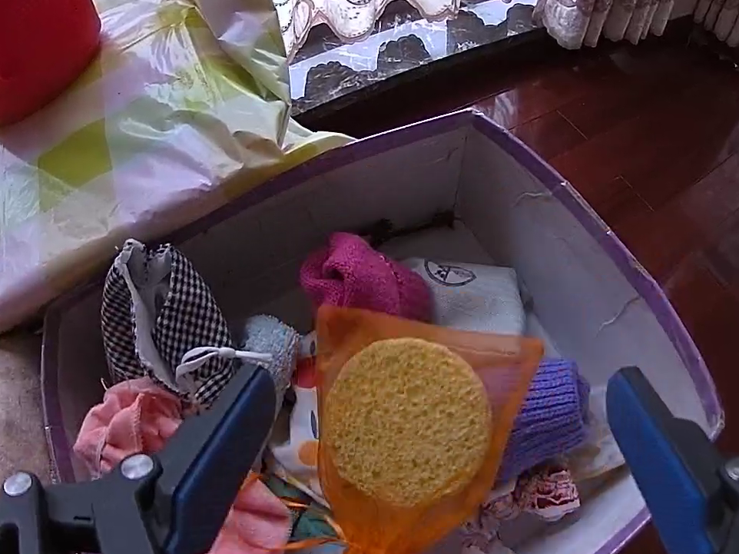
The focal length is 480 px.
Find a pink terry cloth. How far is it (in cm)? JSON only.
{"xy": [347, 273], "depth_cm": 23.0}
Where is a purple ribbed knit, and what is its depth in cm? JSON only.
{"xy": [548, 429], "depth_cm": 22.7}
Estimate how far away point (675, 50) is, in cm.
142.5
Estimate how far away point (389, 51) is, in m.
1.119
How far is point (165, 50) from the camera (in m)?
0.274
